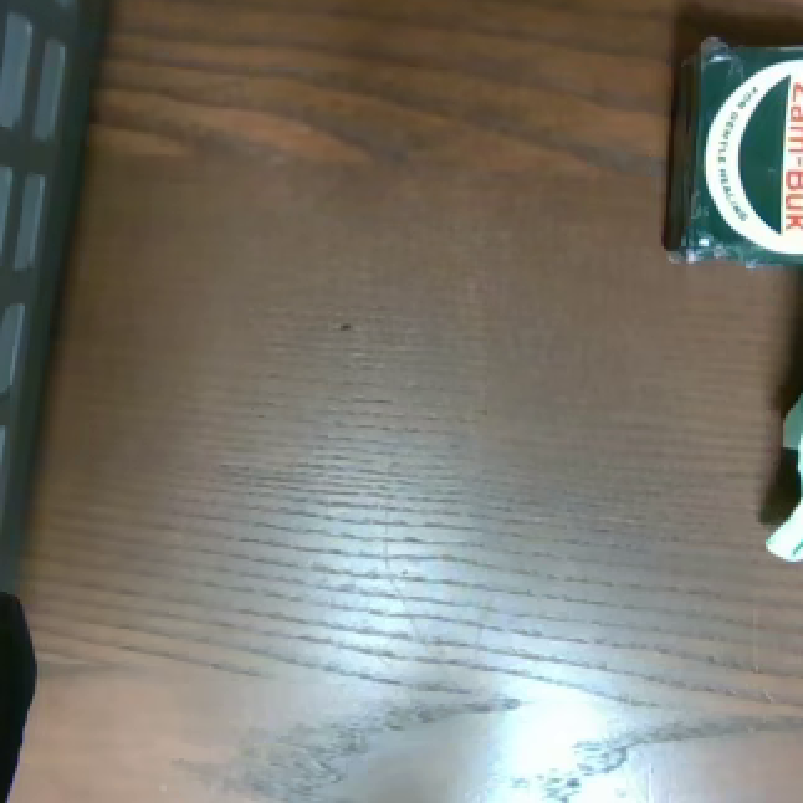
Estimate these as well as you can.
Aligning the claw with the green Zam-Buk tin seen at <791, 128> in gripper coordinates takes 0.11 metres to the right and 0.03 metres up.
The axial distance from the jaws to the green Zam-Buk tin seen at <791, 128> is 0.17 metres.
